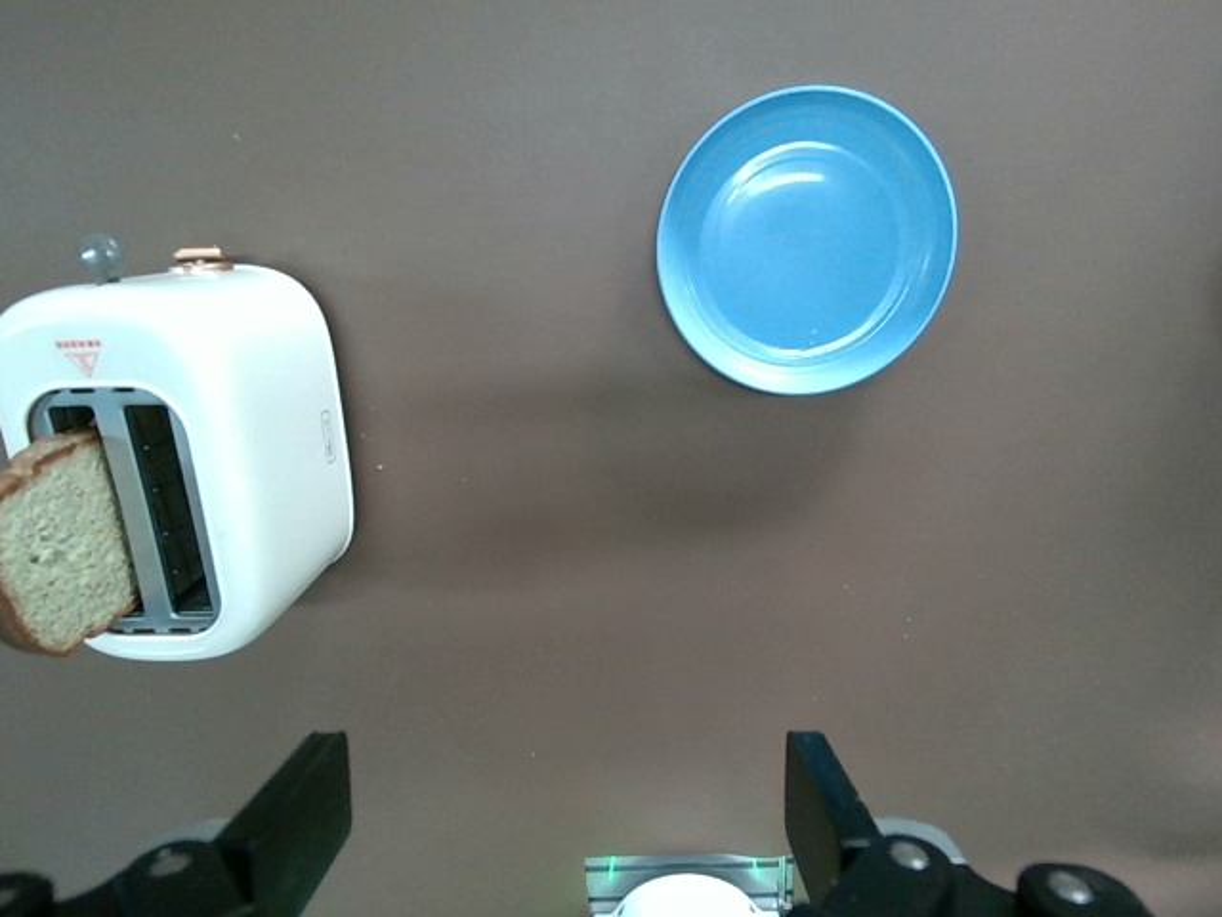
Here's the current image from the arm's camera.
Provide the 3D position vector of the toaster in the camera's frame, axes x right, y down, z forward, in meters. -0.223, -0.054, 0.389
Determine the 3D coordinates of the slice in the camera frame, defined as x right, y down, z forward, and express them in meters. -0.291, 0.050, 0.386
